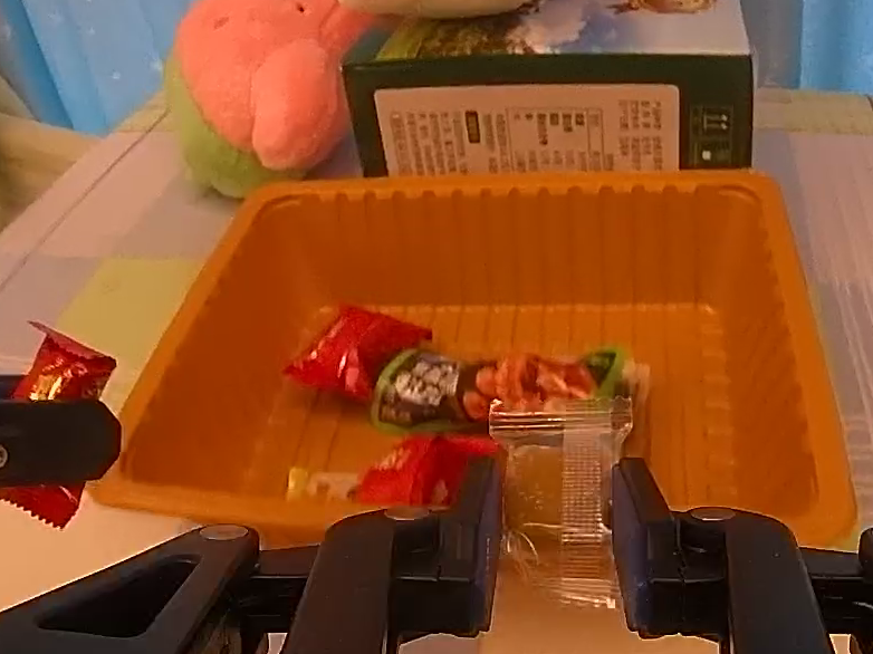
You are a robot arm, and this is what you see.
1. After rotating the image a quarter turn to the right, would the green-edged bar sit above or below the red candy @ <352, 349>?
Below.
2. In a horizontally flipped copy of this image, which side of the red candy @ <352, 349> would the green-edged bar be on, right or left?
Left.
